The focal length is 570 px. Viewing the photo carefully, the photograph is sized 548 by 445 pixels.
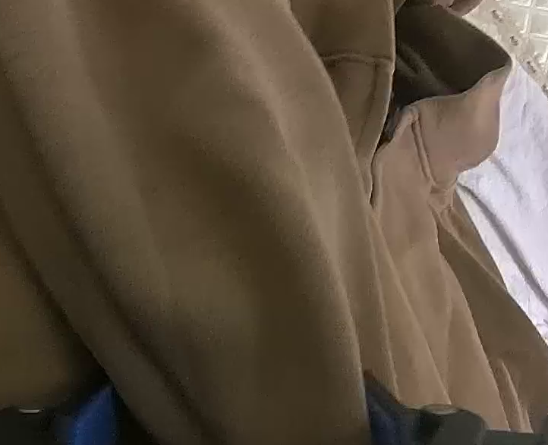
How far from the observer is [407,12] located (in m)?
0.427

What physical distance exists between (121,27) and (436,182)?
0.340 metres

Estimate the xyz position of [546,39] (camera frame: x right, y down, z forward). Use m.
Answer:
(0.472, -0.321, 0.886)

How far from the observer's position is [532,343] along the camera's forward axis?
0.419 metres

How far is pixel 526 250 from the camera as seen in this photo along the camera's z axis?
0.659 m

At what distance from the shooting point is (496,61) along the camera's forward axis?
404 millimetres

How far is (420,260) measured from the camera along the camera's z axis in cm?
35.5

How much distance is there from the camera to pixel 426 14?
16.74 inches

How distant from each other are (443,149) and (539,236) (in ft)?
1.163

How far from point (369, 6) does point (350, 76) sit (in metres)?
0.058

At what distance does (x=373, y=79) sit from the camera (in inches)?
14.15

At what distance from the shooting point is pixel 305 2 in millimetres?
372

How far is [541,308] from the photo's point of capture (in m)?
0.682

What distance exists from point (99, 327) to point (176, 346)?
0.70 inches

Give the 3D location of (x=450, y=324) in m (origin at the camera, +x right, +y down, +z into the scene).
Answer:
(0.118, 0.067, 0.370)

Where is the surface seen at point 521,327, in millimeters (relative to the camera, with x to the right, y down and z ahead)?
(196, 80, 422)
